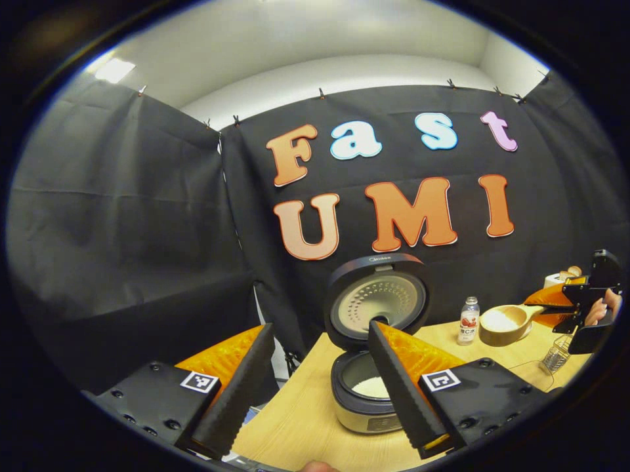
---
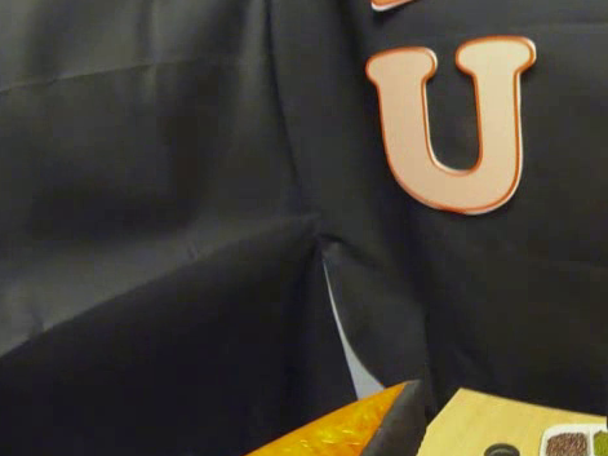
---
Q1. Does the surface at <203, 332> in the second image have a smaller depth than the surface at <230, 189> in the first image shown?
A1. yes

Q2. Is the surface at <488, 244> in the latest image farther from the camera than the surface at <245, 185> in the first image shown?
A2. no

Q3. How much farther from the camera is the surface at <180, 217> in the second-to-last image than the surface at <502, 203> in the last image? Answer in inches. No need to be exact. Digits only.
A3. 6

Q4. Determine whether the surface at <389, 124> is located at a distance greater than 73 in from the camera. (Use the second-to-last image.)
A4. no

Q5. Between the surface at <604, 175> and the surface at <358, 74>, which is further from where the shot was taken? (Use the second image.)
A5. surface at <358, 74>

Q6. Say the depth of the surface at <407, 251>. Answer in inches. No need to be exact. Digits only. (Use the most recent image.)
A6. 34

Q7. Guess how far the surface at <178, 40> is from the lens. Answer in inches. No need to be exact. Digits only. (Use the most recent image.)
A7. 29

